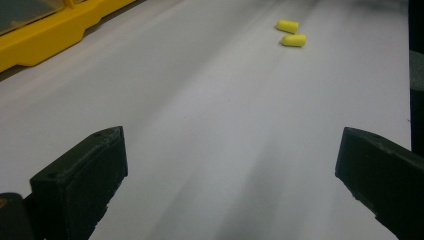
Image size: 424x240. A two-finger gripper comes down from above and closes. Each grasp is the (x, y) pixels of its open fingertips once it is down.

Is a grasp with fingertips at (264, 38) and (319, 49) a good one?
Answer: Yes

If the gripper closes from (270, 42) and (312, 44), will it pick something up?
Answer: Yes

